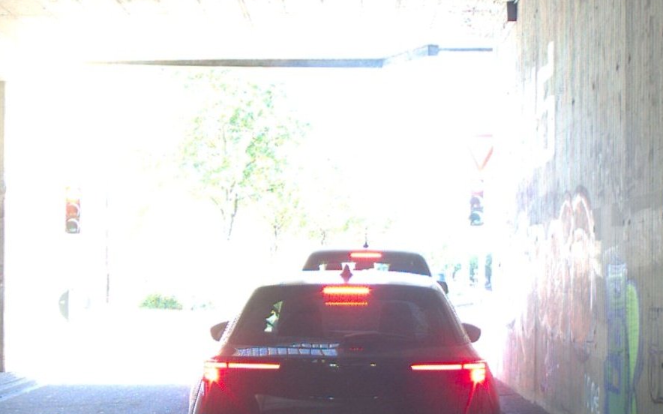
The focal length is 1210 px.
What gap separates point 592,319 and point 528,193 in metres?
4.02

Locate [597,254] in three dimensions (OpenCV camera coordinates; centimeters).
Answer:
(237, 40, 1065)

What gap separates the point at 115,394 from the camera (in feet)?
52.1

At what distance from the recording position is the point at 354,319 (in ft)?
20.9

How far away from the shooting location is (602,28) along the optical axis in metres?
10.5

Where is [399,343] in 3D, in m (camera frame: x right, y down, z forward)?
(0.36, 0.70, 6.48)

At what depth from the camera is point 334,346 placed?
6.48 m

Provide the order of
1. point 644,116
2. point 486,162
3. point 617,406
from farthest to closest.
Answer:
1. point 486,162
2. point 617,406
3. point 644,116

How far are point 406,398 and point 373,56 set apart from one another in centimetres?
1351

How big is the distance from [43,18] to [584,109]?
8.11 m

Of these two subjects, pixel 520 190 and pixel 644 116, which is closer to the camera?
pixel 644 116

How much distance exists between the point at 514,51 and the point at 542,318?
4033 mm

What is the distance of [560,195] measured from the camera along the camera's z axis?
12.7 meters

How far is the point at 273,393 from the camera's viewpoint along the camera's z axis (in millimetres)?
6341

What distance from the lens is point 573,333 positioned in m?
11.8

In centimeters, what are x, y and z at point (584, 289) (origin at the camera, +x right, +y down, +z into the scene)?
(238, 74, 1125)

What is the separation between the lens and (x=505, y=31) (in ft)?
54.3

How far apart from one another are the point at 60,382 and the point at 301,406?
1161cm

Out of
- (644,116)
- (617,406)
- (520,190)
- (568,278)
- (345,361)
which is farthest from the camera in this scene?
(520,190)

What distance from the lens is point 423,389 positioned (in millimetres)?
6312

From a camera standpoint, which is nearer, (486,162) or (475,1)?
(475,1)

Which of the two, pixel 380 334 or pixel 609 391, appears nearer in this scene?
pixel 380 334

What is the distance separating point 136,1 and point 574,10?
6.10 meters
